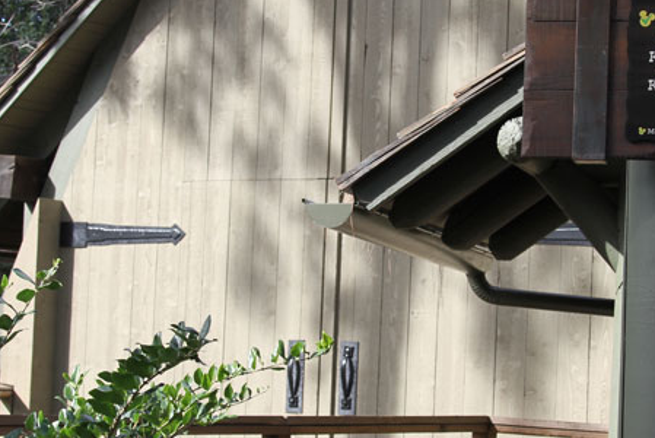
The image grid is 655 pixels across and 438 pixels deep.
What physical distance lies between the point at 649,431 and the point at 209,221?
5.84 m

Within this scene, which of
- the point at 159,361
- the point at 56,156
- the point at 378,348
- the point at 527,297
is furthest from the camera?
the point at 56,156

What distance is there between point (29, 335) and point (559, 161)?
19.7ft

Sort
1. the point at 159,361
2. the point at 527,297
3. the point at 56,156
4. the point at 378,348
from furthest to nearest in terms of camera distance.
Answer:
the point at 56,156
the point at 378,348
the point at 527,297
the point at 159,361

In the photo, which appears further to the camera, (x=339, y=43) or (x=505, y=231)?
(x=339, y=43)

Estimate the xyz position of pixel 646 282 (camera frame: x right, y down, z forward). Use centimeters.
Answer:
(75, 15, 360)

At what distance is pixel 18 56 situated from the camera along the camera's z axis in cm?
2179

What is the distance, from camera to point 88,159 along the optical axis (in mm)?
9879

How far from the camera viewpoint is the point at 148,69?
378 inches

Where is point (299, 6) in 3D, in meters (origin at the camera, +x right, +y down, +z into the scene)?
(-0.16, -1.23, 8.89)

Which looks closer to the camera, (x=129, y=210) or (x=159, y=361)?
(x=159, y=361)

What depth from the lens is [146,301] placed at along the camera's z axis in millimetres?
9444

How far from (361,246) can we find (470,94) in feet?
10.8

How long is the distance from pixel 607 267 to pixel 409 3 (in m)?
1.84

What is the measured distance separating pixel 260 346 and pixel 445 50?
2.00 m

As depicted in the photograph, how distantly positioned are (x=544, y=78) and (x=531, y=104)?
70 millimetres

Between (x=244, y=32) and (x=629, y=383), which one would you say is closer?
(x=629, y=383)

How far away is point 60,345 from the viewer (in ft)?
32.7

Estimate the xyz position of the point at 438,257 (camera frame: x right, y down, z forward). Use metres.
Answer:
(0.45, 0.16, 6.23)

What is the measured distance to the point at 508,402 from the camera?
7889 millimetres

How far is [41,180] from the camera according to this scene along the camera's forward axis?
10.1 m

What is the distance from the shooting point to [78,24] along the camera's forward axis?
9502mm

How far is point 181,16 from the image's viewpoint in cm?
946
